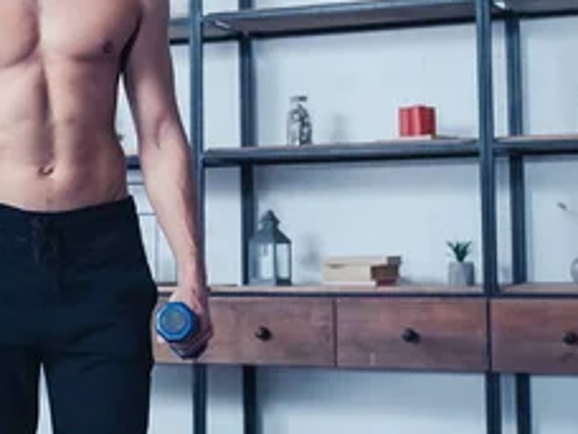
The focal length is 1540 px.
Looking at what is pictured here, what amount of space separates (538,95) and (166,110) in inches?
74.8

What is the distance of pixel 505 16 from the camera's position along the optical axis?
4245 mm

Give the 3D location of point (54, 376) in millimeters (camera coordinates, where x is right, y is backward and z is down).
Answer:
(-377, -2466, 257)

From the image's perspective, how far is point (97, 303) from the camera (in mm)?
2437

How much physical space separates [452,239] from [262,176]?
0.60 meters

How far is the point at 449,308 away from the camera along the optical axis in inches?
154

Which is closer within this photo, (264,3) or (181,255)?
(181,255)

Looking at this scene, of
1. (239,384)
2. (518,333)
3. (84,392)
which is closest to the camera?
(84,392)

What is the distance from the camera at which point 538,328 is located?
384 cm

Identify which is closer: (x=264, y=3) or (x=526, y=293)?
(x=526, y=293)

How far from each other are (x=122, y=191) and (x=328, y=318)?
155 centimetres

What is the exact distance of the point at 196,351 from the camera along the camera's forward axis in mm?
2422

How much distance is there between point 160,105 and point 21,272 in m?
0.39

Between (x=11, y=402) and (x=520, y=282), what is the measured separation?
2.11 meters

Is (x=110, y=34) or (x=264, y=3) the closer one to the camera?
(x=110, y=34)

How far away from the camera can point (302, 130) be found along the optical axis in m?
4.29

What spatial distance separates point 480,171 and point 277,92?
30.5 inches

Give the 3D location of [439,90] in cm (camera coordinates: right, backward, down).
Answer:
(42, -436, -36)

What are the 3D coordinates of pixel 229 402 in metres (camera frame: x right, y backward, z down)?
(-0.18, -4.57, 0.55)

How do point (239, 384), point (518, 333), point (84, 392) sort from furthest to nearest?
point (239, 384) > point (518, 333) > point (84, 392)

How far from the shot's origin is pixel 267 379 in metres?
4.54

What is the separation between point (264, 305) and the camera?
4.08m

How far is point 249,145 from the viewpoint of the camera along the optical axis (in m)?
4.48
